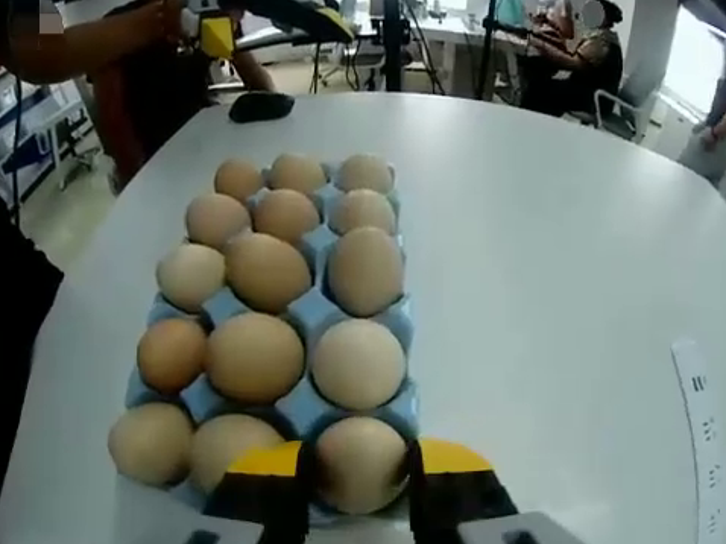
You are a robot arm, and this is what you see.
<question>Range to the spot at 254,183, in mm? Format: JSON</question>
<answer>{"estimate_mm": 223}</answer>
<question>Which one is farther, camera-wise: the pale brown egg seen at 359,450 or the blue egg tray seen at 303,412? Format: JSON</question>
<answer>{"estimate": "blue egg tray"}</answer>
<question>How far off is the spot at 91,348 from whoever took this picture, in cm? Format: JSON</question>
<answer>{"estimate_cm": 17.4}</answer>
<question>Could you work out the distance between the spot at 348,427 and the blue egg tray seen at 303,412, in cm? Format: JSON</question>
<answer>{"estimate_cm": 2.4}</answer>
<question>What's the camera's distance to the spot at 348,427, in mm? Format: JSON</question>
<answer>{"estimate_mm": 105}</answer>
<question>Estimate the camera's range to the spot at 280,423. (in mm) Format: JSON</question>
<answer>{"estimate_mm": 118}</answer>
